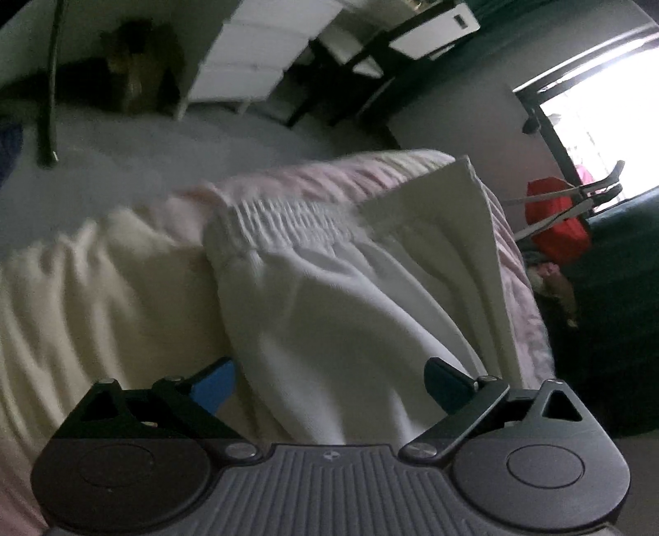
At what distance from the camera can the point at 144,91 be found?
731 mm

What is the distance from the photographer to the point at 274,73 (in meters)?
0.91

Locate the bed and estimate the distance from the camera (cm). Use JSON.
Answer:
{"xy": [82, 289], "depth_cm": 14.1}

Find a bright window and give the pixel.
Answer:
(601,124)

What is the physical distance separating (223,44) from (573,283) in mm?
1893

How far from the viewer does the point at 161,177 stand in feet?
2.68

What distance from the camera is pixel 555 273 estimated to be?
4.058 feet

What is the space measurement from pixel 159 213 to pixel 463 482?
0.24 meters

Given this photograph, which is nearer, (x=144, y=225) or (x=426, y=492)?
(x=426, y=492)

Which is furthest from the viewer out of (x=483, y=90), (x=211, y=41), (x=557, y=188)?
(x=483, y=90)

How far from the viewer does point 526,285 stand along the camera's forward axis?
2.061 feet

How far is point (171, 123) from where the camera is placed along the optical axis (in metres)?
0.88

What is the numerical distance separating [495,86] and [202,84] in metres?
1.50

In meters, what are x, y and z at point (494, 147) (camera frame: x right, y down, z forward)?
(0.897, -0.781, 1.419)

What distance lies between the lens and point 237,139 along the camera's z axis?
3.459 feet

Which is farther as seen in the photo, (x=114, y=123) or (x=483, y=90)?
(x=483, y=90)

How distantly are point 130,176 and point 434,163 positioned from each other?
853 millimetres

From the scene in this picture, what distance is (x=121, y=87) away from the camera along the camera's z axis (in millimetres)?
658

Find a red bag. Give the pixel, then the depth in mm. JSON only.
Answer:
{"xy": [566, 240], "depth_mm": 1089}

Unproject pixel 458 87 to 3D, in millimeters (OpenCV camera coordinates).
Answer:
(715, -1153, 1389)

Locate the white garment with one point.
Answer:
(342, 297)
